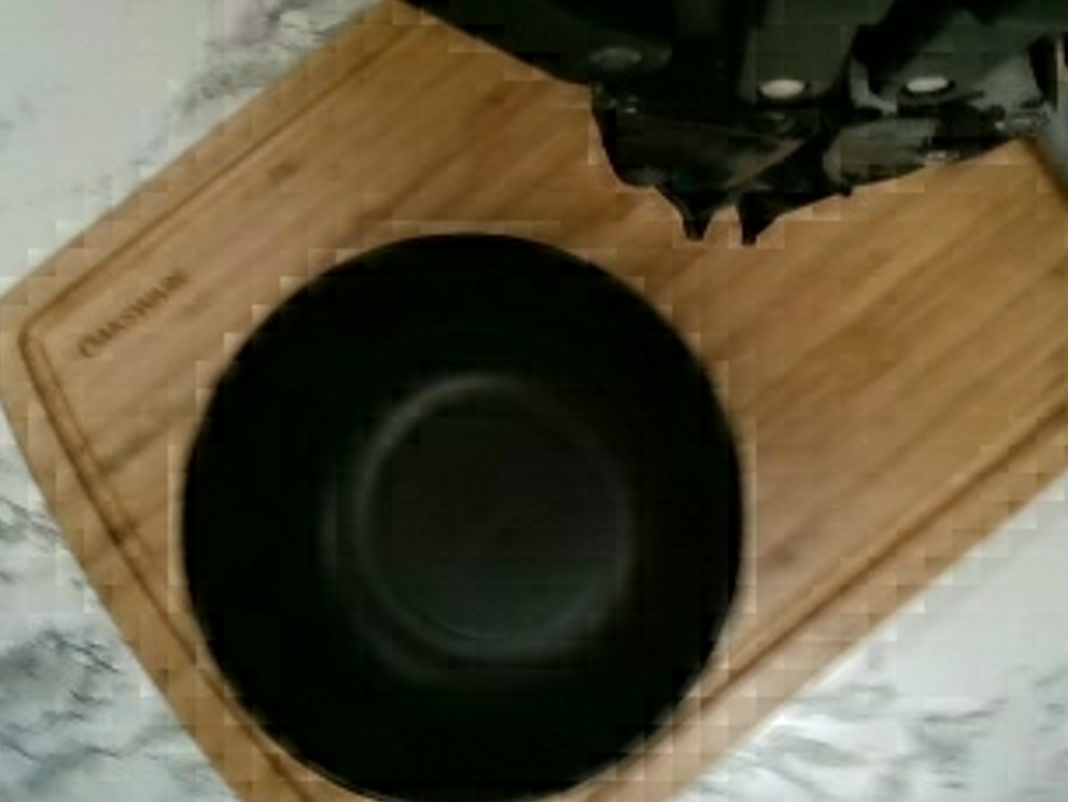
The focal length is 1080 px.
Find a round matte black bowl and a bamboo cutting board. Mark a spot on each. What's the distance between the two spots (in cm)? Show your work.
Round matte black bowl: at (463, 495), depth ≈ 38.3 cm
Bamboo cutting board: at (929, 341), depth ≈ 37.8 cm
Difference in the image plane ≈ 17.2 cm
Depth difference = 38.3 - 37.8 = 0.5 cm
Total distance = sqrt(difference in the image plane^2 + depth difference^2) = sqrt(17.2^2 + 0.5^2) = 17.2 cm
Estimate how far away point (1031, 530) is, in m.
0.378
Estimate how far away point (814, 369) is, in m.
0.381
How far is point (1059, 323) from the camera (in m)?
0.374
